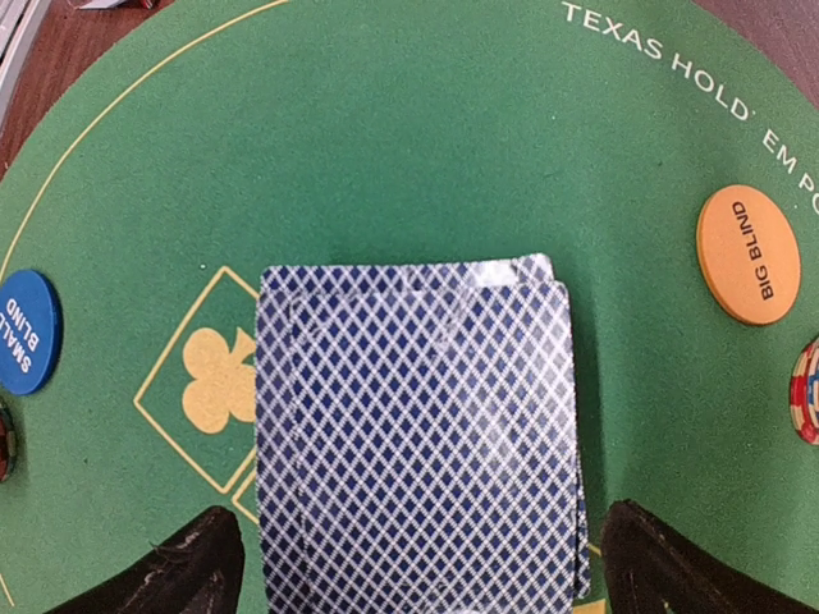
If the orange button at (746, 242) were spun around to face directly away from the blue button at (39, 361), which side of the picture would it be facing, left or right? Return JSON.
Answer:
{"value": "right"}
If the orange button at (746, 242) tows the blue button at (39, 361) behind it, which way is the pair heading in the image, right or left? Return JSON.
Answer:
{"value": "right"}
